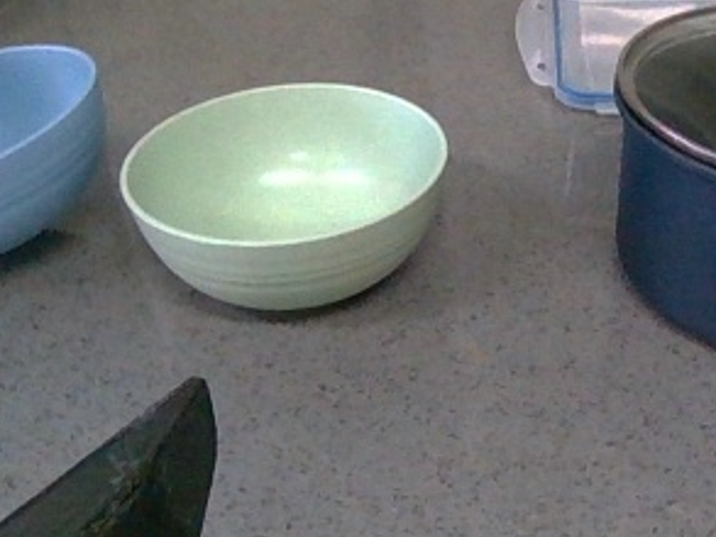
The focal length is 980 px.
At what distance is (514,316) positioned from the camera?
0.410 meters

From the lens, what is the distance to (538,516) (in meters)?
0.324

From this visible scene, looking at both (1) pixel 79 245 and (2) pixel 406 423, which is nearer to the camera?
(2) pixel 406 423

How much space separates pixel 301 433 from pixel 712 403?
15.3 centimetres

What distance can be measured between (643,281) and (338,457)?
5.84 inches

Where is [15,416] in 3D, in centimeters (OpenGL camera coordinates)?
(-12.5, -5.4, -39.3)

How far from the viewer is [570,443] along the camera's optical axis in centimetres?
34.9

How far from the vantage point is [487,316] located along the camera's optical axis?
412 millimetres

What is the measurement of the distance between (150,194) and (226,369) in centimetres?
8.3

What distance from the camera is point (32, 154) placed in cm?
41.5

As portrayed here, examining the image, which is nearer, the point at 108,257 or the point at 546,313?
the point at 546,313

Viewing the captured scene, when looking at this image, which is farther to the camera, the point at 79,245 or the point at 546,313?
the point at 79,245

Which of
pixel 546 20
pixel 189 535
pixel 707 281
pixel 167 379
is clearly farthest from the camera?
pixel 546 20

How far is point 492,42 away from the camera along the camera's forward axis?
653 mm

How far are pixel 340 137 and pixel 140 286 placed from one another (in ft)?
0.374

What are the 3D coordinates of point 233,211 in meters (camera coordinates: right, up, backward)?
(-0.057, 0.028, -0.469)

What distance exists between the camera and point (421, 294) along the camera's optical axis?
429mm

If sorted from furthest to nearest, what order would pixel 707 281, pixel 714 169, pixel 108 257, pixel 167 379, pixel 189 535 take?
pixel 108 257, pixel 167 379, pixel 707 281, pixel 714 169, pixel 189 535

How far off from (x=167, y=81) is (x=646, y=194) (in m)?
0.359

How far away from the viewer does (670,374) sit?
371 millimetres

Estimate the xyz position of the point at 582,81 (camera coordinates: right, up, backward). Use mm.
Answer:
(131, 109, -551)

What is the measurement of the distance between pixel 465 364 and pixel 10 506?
0.166 m

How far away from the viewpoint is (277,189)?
0.480m
